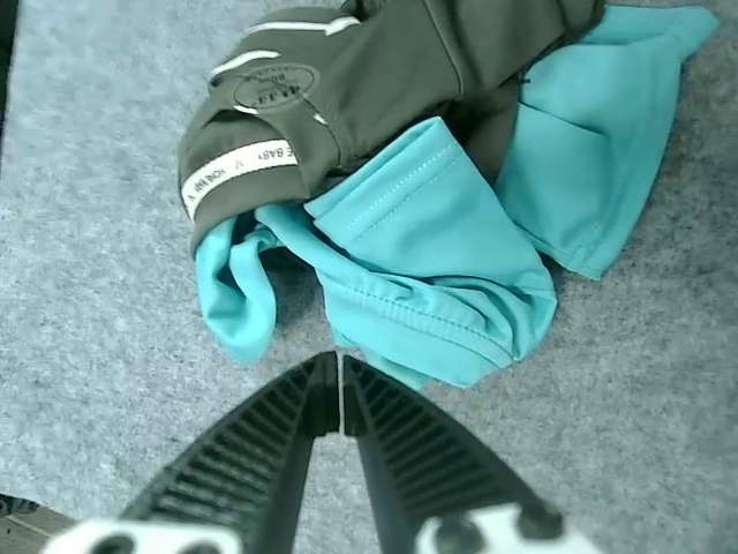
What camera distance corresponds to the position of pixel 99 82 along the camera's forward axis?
0.324 meters

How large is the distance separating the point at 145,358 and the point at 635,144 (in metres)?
0.297

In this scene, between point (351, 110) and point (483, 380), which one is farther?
point (483, 380)

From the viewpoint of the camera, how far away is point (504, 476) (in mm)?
87

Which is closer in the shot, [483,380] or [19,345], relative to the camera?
[483,380]

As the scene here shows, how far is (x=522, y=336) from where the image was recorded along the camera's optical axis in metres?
0.241

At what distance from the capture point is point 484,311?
0.759 ft

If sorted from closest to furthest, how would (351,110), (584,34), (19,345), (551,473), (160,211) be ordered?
(351,110)
(584,34)
(551,473)
(160,211)
(19,345)

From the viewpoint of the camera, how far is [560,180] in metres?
0.234

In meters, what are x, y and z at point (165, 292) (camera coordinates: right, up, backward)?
(-0.124, -0.008, -0.321)

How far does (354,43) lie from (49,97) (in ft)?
0.757

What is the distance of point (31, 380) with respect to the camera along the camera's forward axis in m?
0.354

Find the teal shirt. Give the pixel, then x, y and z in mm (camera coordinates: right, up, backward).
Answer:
(427, 277), at (27, 1, -232)

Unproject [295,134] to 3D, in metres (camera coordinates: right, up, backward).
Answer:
(-0.028, 0.057, -0.205)

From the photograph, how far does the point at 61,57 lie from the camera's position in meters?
0.330

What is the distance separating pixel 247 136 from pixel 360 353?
13.3 cm

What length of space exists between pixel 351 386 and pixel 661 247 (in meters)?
0.193

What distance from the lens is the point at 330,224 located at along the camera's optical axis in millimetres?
224
